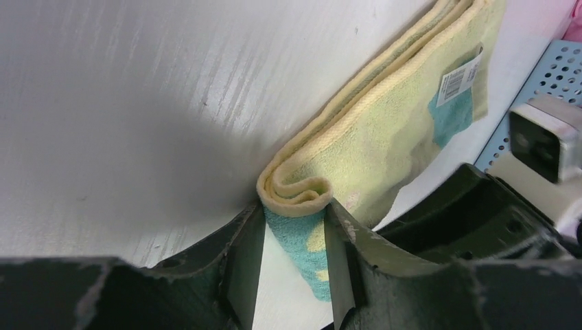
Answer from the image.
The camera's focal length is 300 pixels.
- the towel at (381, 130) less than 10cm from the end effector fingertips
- yes
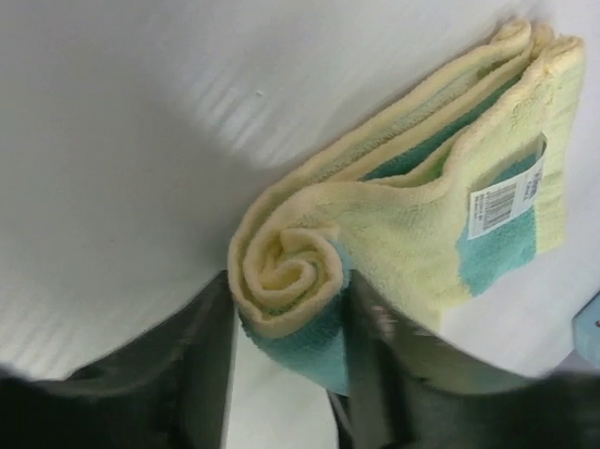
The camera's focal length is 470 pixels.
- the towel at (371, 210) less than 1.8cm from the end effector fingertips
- no
